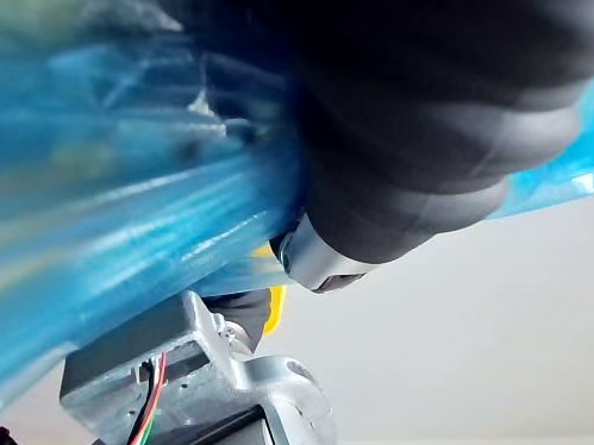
I want to know how far the spot at pixel (329,93) is from the spot at pixel (100,176). [inches] Format: JSON
Answer:
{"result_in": 1.9}
Depth to the spot at pixel (329,93), please. [inches] Format: JSON
Answer:
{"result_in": 2.7}
If I'm looking through this camera, how far away is the spot at pixel (100,176) in inches? Format: JSON
Answer:
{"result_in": 2.9}
